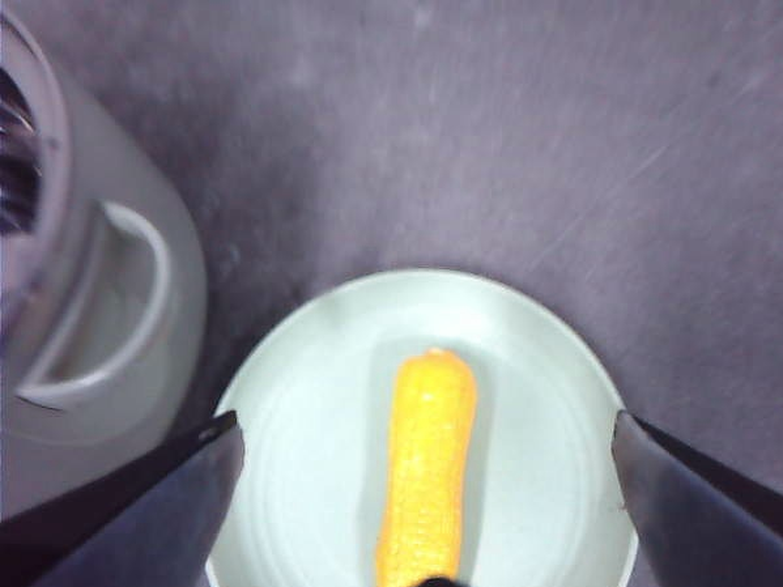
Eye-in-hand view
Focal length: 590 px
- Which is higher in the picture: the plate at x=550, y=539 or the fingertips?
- The fingertips are higher in the picture.
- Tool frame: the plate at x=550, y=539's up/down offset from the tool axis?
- A correction of 12.6 centimetres down.
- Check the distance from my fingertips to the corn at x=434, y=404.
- About 12.8 centimetres.
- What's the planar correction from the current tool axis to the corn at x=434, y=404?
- You'd move 0.3 centimetres right and 6.0 centimetres down.
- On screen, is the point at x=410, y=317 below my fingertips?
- No.
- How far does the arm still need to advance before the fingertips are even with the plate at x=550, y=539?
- 10.3 centimetres.
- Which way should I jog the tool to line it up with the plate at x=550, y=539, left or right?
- Right.
